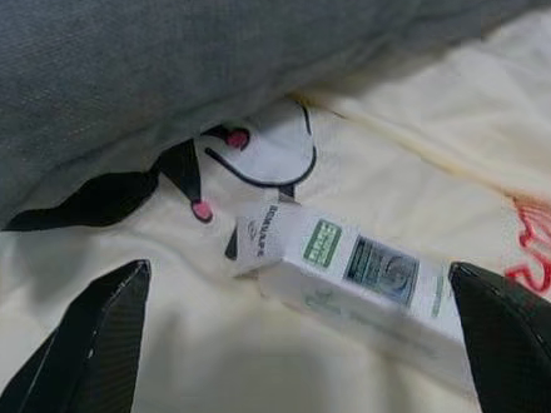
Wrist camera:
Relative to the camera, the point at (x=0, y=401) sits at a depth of 70 millimeters.
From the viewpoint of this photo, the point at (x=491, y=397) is 94 millimeters away.
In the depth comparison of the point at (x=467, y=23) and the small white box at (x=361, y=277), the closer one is the small white box at (x=361, y=277).
